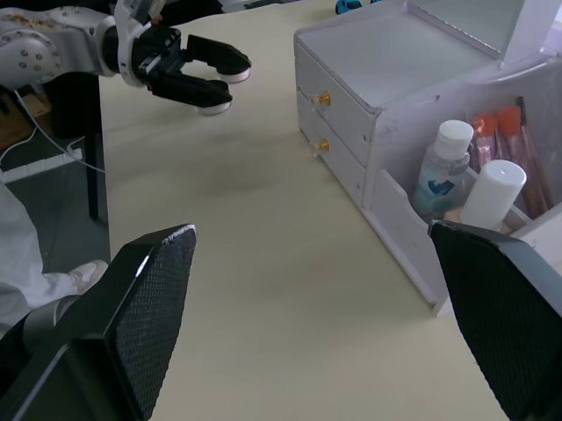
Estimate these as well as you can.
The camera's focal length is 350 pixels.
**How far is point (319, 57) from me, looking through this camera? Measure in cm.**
33.4cm

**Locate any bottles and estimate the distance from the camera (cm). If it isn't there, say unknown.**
(443, 171), 25.6cm

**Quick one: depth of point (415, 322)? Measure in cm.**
27.6cm

